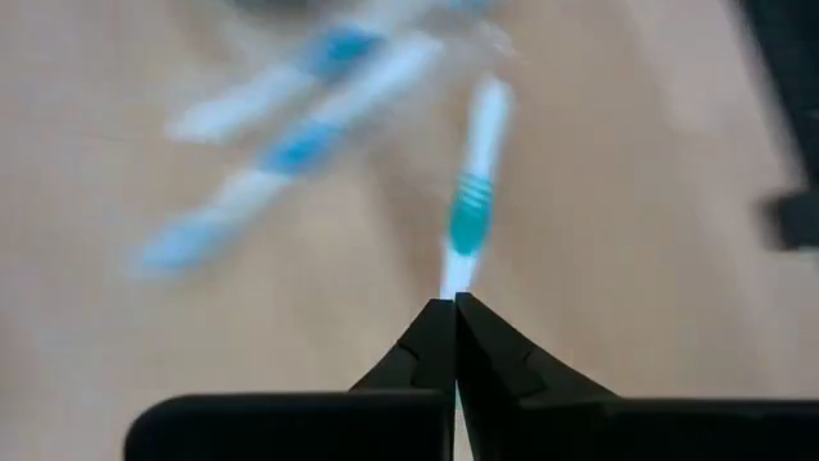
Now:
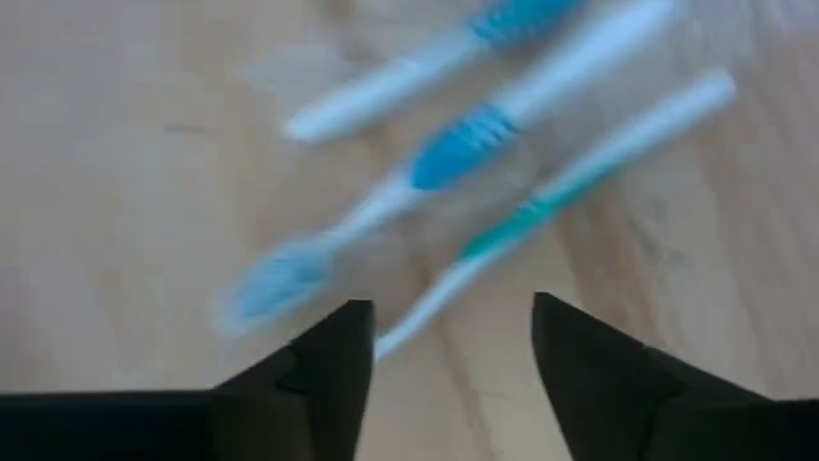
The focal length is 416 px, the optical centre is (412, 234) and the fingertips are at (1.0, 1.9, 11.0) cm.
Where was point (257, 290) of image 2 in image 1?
[168, 247]
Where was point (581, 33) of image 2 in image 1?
[376, 63]
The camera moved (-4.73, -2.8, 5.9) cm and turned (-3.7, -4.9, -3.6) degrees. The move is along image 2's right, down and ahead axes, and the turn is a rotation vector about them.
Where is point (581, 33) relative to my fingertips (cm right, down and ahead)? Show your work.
Match in image 1: (376, 63)
Lens distortion: small
Without the rotation = (376, 63) rotated by (3.7, 4.9, 3.6) degrees = (423, 30)
Shift in x = 423 - 581 = -158 px
Pixels from centre = 423 - 412 = 11 px
Depth = (focal length * move right - pixels from centre * move ahead) / shift = (416 * (-4.73) - 11 * 5.9) / (-158) = (-1967.68 - 64.9) / (-158) = -2032.58 / (-158) = 12.9 cm
Right of the camera = (x - centre x) * depth / focal length = (581 - 412) * 12.9 / 416 = 5.2 cm
Down from the camera = (y - centre y) * depth / focal length = (33 - 234) * 12.9 / 416 = -6.2 cm
From the fingertips = (right, down, depth) - fingertips = (5.2, -6.2, 12.9) - (1.0, 1.9, 11.0) = (4.2, -8.1, 1.9) cm
Between the fingers? no
